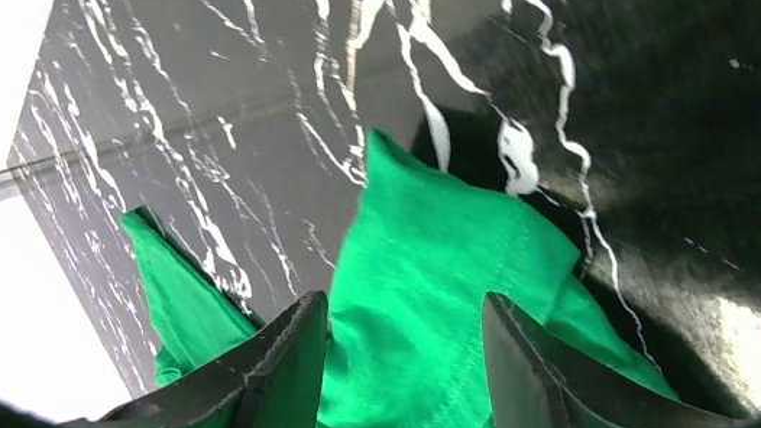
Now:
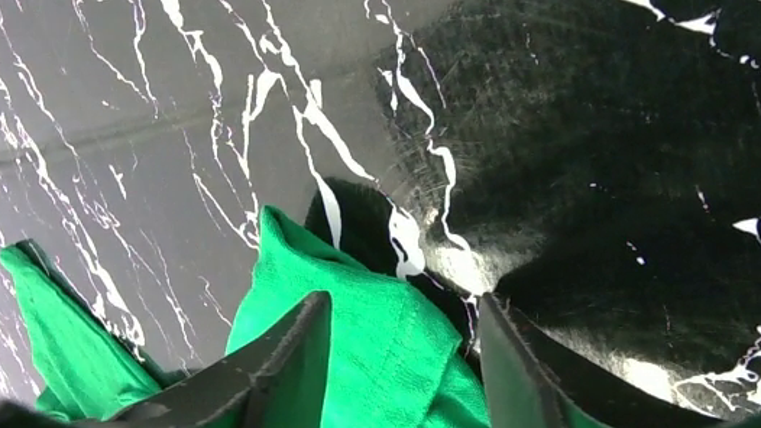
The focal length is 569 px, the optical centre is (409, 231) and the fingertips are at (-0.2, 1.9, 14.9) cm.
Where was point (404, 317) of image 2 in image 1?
[515, 236]
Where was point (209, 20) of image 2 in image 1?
out of view
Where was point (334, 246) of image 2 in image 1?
[441, 169]
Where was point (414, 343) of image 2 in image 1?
[526, 264]
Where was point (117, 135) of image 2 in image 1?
[228, 86]
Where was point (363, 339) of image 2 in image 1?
[470, 263]
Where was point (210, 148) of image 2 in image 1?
[315, 84]
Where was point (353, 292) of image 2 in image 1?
[462, 211]
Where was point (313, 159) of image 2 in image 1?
[420, 81]
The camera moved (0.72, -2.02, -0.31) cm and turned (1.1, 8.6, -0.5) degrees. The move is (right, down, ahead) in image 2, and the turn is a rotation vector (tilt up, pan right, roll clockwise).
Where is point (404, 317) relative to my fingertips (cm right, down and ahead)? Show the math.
Match in image 1: (515, 236)
Lens distortion: small
Without the rotation = (515, 236) rotated by (-1.1, -8.6, 0.5) degrees = (428, 247)
Disparity in y = 247 - 317 = -70 px
Pixels from centre = 247 - 231 = 16 px
Depth = (focal length × move down - pixels from centre × move ahead) / disparity = (569 × (-2.02) - 16 × (-0.31)) / (-70) = (-1149.38 - (-4.96)) / (-70) = -1144.42 / (-70) = 16.3 cm
Right of the camera = (x - centre x) × depth / focal length = (404 - 409) × 16.3 / 569 = -0.1 cm
Down from the camera = (y - centre y) × depth / focal length = (317 - 231) × 16.3 / 569 = 2.5 cm
Offset = (right, down, depth) - fingertips = (-0.1, 2.5, 16.3) - (-0.2, 1.9, 14.9) = (0.1, 0.6, 1.4) cm
Would the fingertips close on that exact spot? maybe
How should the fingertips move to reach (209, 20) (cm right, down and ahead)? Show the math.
Match in image 1: out of view, so can't triangulate
Estimated depth ≈ 17.6 cm
Right of the camera = (x - centre x) × depth / focal length = (209 - 409) × 17.6 / 569 = -6.2 cm
Down from the camera = (y - centre y) × depth / focal length = (20 - 231) × 17.6 / 569 = -6.5 cm
Offset = (right, down, depth) - fingertips = (-6.2, -6.5, 17.6) - (-0.2, 1.9, 14.9) = (-6.0, -8.4, 2.7) cm
Would the fingertips close on that exact spot? no
